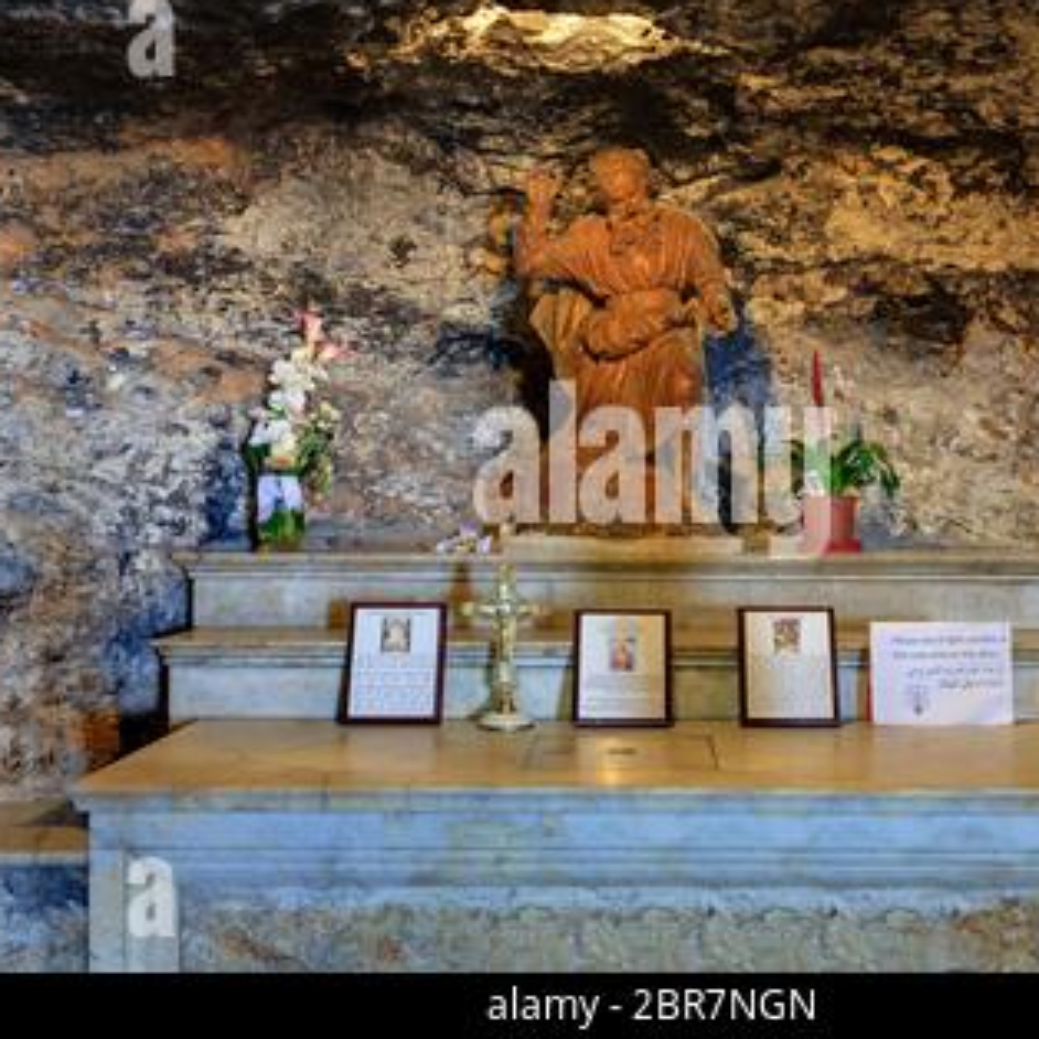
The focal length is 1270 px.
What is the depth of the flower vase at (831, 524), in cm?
336.3
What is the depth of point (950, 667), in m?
2.918
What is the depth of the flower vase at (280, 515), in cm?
344.1
